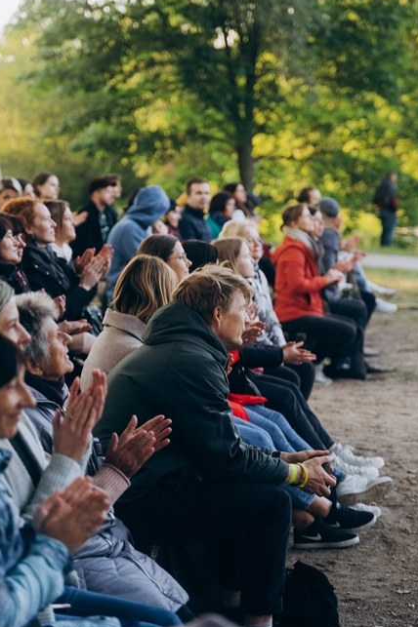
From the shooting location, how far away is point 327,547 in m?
5.90

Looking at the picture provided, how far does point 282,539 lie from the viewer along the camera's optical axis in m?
4.42

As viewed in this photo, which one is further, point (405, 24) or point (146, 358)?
point (405, 24)

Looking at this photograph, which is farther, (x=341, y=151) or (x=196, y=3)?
(x=341, y=151)

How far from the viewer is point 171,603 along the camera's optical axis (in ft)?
12.6

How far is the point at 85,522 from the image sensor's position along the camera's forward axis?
113 inches

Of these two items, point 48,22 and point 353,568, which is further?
point 48,22

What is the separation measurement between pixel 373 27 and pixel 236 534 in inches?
610

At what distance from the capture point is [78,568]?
3702 mm

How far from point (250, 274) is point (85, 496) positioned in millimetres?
4605

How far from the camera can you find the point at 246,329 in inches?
243

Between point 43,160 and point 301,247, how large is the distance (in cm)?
2111

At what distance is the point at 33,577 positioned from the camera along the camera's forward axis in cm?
266

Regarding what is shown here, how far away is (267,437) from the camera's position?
17.9 ft

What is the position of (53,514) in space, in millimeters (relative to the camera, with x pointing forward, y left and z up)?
(2839, 401, -518)

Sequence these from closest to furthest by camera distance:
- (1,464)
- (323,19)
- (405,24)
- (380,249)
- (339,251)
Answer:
1. (1,464)
2. (339,251)
3. (323,19)
4. (405,24)
5. (380,249)

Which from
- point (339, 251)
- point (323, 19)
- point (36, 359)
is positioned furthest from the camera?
point (323, 19)

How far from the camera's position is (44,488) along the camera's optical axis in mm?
3193

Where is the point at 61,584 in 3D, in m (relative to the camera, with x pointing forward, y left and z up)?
(2.76, 0.37, -0.68)

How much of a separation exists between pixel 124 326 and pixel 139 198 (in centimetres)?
448

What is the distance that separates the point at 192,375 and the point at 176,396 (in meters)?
0.10

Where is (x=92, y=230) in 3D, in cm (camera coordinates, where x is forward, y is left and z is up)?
(1031, 110, 78)

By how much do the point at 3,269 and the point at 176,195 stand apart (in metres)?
15.3
